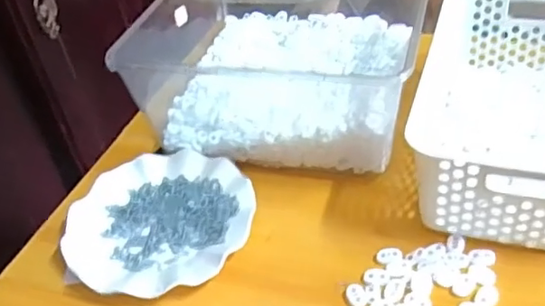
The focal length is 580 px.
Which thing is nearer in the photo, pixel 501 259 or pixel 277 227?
pixel 501 259

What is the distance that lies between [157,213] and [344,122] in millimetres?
211

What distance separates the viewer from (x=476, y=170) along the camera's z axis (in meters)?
0.47

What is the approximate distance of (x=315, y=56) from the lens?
74.6cm

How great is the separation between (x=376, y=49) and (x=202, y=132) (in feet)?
0.80

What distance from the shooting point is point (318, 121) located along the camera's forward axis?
589 millimetres

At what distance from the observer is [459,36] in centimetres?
69.7

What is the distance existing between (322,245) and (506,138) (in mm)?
229

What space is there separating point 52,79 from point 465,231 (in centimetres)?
66.3

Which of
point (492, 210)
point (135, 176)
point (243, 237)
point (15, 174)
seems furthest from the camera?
point (15, 174)

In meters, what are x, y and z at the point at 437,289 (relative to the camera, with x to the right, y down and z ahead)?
(0.141, 0.116, 0.492)

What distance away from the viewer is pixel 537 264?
500 millimetres

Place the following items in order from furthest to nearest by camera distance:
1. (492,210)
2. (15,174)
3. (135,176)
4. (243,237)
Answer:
(15,174)
(135,176)
(243,237)
(492,210)

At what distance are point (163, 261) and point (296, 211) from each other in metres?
0.14

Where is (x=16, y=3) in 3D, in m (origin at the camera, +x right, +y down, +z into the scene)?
(-0.358, -0.210, 0.831)

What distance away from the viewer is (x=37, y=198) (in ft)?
2.94

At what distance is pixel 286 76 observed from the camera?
2.407 ft

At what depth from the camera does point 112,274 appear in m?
0.54

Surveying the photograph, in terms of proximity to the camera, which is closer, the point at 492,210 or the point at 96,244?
the point at 492,210

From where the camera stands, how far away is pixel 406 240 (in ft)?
1.76

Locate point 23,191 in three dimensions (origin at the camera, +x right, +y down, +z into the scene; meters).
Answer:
(-0.367, 0.057, 0.874)

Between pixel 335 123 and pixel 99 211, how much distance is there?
25.6 cm

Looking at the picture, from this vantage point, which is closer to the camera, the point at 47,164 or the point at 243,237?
the point at 243,237
